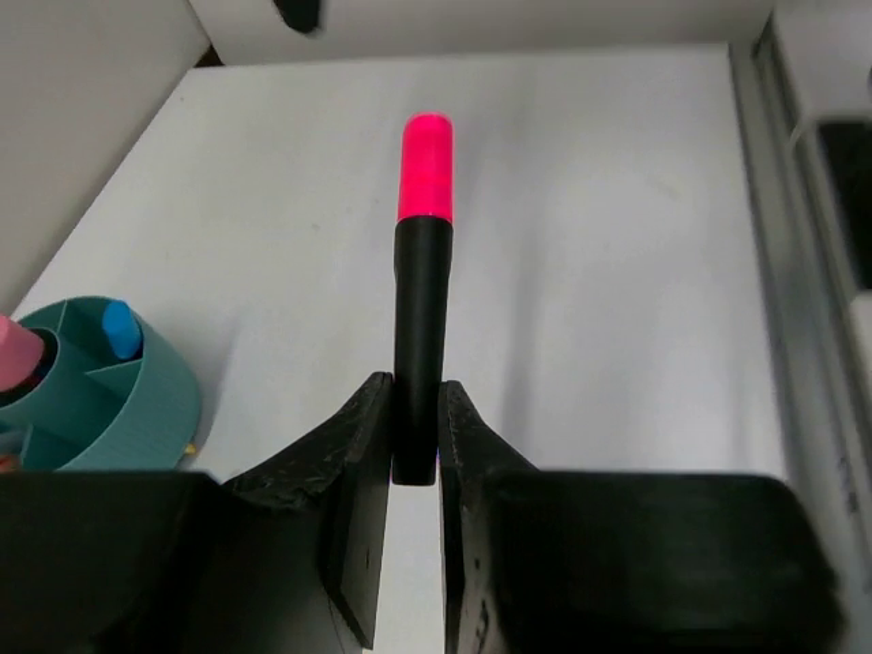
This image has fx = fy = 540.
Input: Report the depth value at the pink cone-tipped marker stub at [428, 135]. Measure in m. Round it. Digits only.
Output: 0.15
